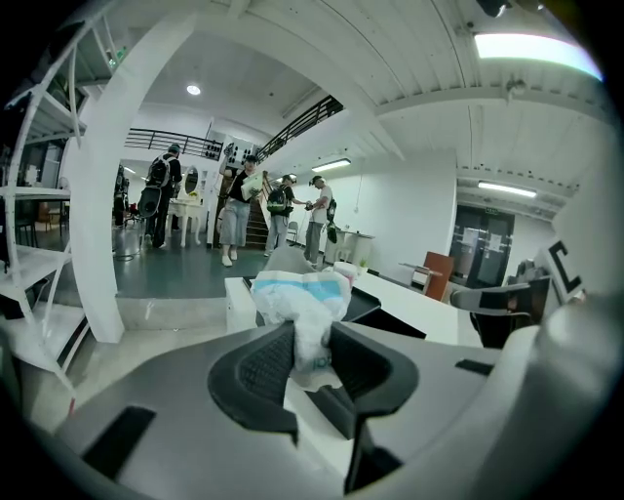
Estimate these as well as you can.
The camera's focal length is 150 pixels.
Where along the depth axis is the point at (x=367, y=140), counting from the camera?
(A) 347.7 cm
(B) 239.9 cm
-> (B) 239.9 cm
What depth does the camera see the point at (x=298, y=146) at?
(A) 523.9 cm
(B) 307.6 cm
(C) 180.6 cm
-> (B) 307.6 cm
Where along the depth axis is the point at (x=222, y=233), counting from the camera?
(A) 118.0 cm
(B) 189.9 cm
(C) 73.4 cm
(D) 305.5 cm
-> (B) 189.9 cm
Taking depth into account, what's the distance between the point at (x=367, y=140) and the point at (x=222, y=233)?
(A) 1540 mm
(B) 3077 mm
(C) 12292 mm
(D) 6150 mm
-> (B) 3077 mm
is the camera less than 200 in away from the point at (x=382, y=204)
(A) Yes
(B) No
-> (A) Yes
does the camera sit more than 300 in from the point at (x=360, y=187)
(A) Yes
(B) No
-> (B) No
